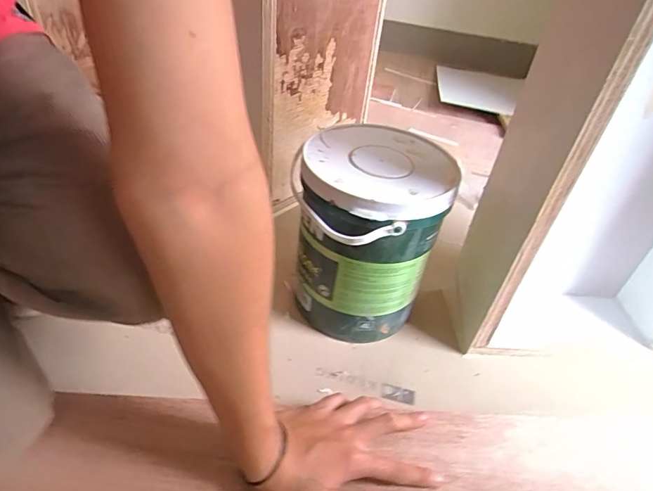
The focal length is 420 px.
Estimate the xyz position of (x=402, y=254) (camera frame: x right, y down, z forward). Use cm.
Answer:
(8.0, 0.9, 44.4)

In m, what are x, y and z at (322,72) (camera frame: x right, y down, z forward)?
(-0.006, -0.261, 0.638)

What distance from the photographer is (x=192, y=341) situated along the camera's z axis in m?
0.262

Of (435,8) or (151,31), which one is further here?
(435,8)

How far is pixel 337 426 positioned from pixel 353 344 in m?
0.155

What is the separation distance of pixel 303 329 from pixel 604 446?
34.8 cm

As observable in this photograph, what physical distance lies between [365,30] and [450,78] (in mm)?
839

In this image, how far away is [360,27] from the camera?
2.133 feet

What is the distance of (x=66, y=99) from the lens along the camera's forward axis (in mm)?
298

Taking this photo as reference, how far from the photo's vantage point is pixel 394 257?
0.438 m

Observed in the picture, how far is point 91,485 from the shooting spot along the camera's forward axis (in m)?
0.346

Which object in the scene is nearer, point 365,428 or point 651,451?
point 365,428

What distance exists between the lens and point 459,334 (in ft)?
1.780

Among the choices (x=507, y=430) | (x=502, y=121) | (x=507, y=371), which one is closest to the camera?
(x=507, y=430)

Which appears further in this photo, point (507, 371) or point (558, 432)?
point (507, 371)

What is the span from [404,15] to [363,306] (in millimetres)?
1512

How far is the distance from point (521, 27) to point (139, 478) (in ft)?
3.606

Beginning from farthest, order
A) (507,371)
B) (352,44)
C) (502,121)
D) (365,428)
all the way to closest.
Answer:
1. (502,121)
2. (352,44)
3. (507,371)
4. (365,428)

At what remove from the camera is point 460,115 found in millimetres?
1137

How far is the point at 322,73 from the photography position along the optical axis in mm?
641

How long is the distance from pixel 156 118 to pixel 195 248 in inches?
2.60

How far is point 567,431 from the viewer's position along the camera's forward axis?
17.64 inches

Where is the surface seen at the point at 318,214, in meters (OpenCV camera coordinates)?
(-0.008, -0.031, 0.419)
